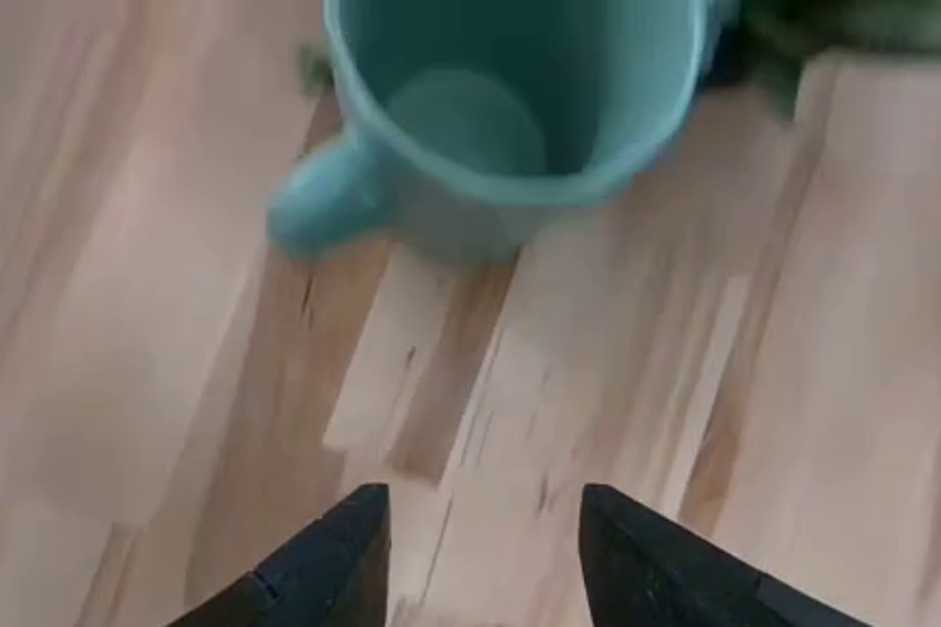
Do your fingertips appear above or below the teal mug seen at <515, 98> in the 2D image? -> below
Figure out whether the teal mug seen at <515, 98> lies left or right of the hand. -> right
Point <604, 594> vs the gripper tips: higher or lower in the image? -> lower
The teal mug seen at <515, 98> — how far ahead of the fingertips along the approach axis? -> roughly 7 inches
